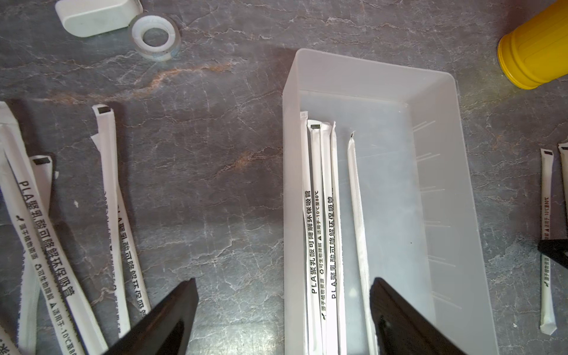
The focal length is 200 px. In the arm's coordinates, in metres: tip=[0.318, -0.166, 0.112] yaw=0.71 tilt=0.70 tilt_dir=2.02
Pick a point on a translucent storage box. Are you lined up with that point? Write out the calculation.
Translucent storage box: at (391, 102)
Going straight down, the gripper lands at: (259, 253)
Offset right in the picture ≈ 0.163 m
Offset up in the picture ≈ 0.166 m
Picture right, in the arm's axes = (cos(yaw), sin(yaw)) = (cos(0.71), sin(0.71)) = (0.758, 0.652)
Picture up, in the arm's axes = (-sin(yaw), cos(yaw)) = (-0.652, 0.758)
Move = offset right × picture right + offset up × picture up = 0.163 × (0.758, 0.652) + 0.166 × (-0.652, 0.758) = (0.015, 0.232) m
Target = tip + move = (0.318, -0.166) + (0.015, 0.232) = (0.333, 0.066) m
Length of the move = √(0.015² + 0.232²) = 0.232 m
Lined up (within 0.02 m)? 0.232 ≥ 0.02, so no
